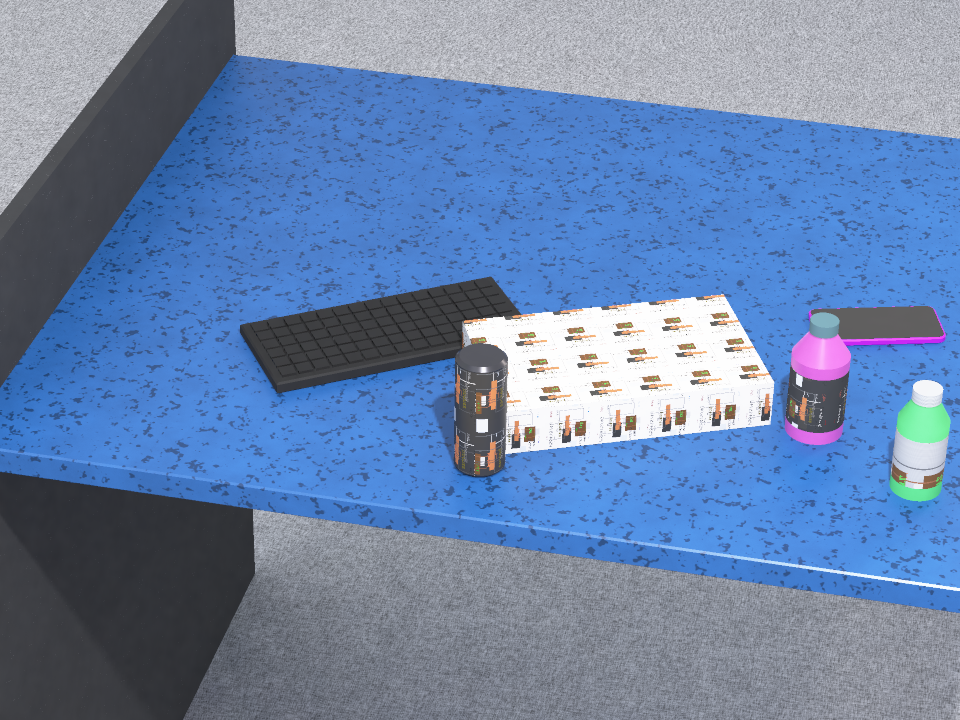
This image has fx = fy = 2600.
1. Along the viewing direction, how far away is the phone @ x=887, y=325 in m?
2.90 meters
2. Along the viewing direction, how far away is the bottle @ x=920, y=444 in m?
2.59 meters
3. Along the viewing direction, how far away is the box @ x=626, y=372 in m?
2.72 meters
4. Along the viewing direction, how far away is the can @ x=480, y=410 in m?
2.60 meters
